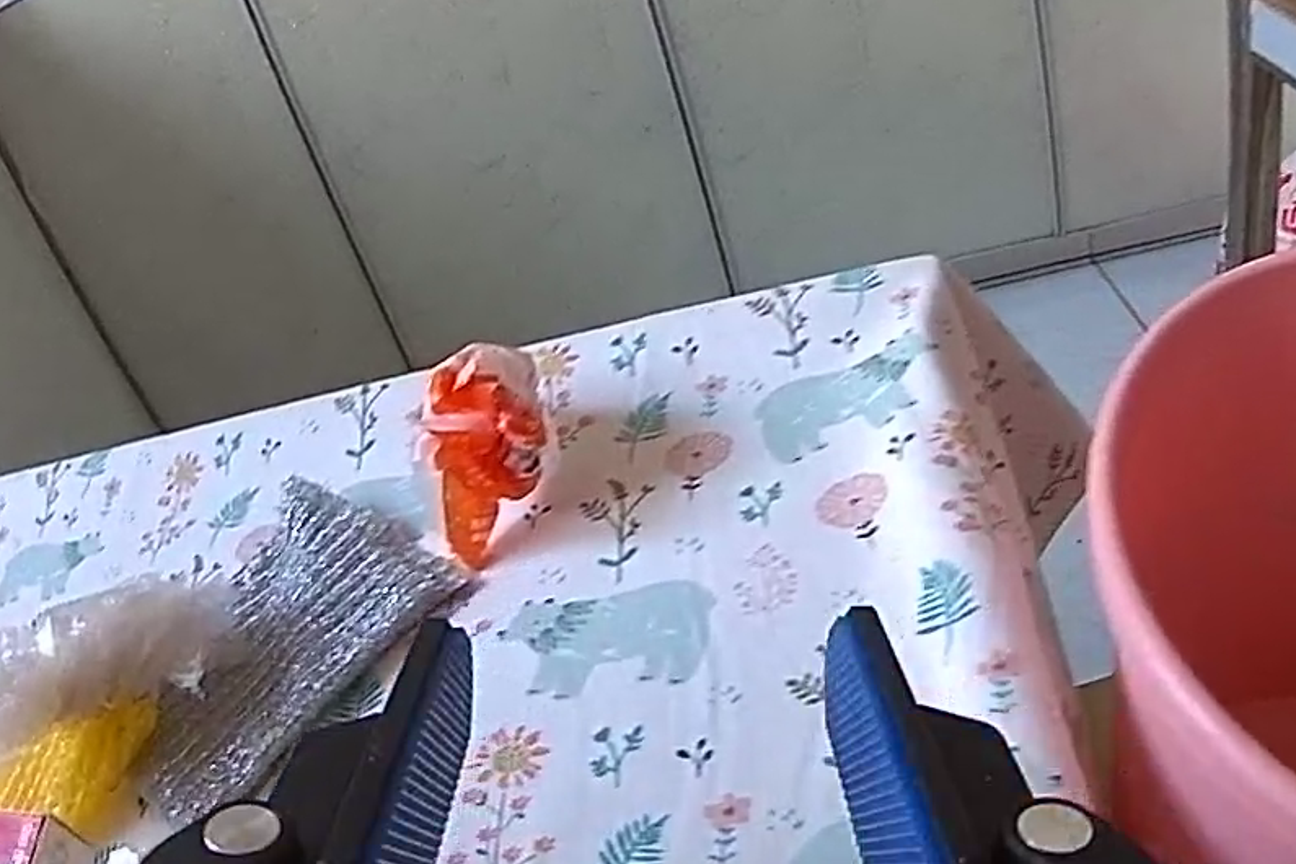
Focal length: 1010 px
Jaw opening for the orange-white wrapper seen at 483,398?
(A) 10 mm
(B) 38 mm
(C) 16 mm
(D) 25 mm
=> (B)
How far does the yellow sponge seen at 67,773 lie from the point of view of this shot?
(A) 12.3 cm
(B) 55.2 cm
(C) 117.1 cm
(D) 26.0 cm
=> (D)
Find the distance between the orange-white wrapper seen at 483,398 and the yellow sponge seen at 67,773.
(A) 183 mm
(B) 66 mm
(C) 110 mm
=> (A)
